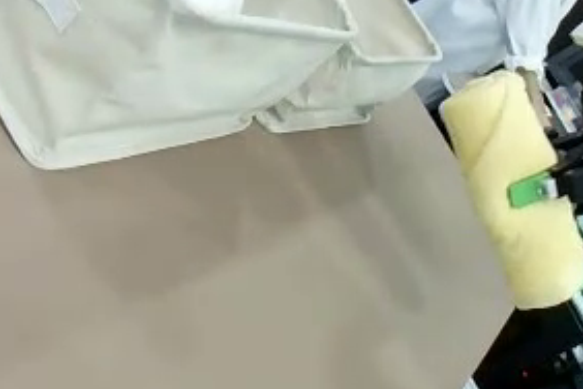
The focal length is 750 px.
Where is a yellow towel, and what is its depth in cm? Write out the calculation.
Pixel: (499, 131)
Edges: (478, 78), (559, 302)
Apparent span = sqrt((559 - 478)^2 + (302 - 78)^2) = 238 px
Real span ≈ 20.9 cm
Depth = focal length * real span / apparent span = 750 * 20.9 / 238 = 65.9 cm
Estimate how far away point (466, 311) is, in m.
0.879
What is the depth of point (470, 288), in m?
0.931
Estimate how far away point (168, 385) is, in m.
0.428
